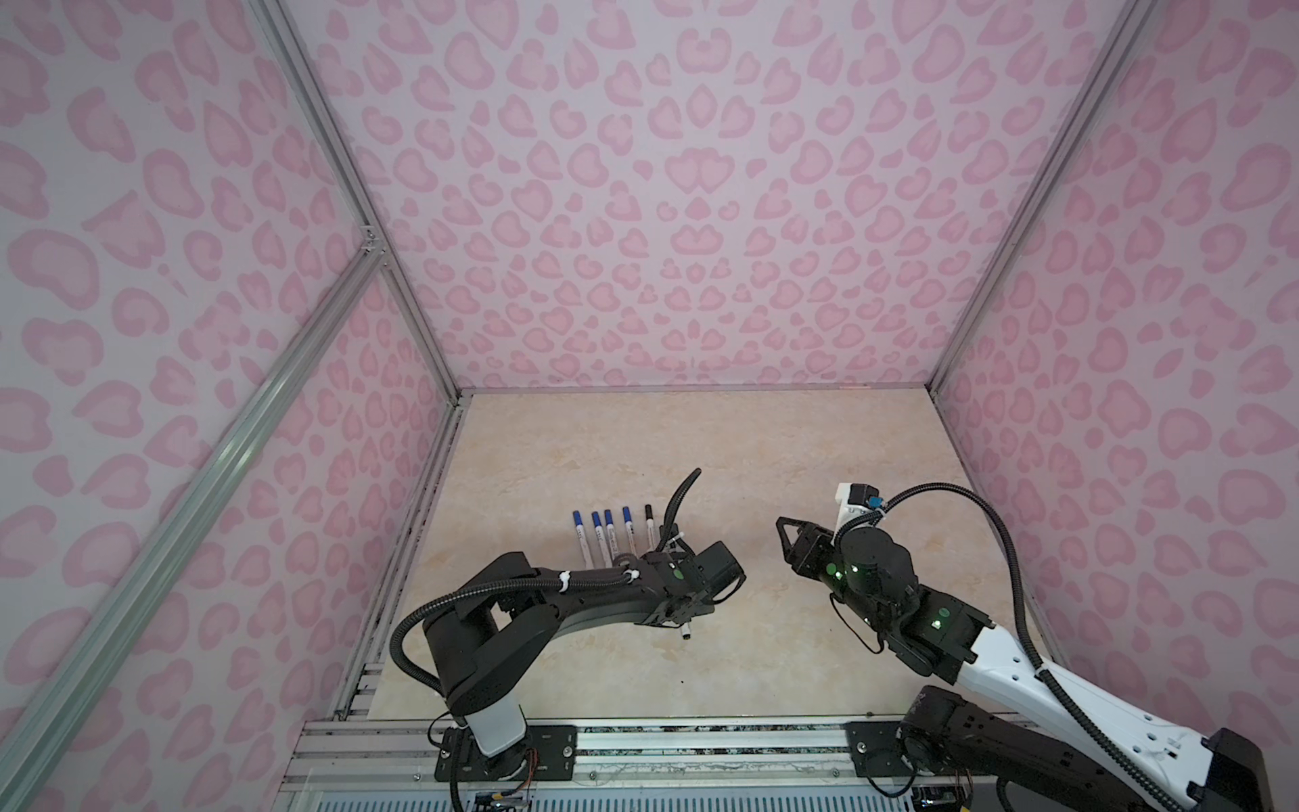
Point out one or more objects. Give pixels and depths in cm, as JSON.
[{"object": "aluminium base rail", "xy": [720, 749], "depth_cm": 76.2}]
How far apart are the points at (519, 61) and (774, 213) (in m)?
0.483
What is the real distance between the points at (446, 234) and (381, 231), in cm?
11.2
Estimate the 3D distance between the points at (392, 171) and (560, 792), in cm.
102.6
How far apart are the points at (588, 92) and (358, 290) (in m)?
0.499
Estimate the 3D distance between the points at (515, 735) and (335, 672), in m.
0.435
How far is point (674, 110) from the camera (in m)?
0.822
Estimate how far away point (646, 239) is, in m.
0.986
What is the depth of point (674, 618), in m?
0.643
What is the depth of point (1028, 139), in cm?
84.3
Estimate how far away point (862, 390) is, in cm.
124.1
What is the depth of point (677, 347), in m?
1.175
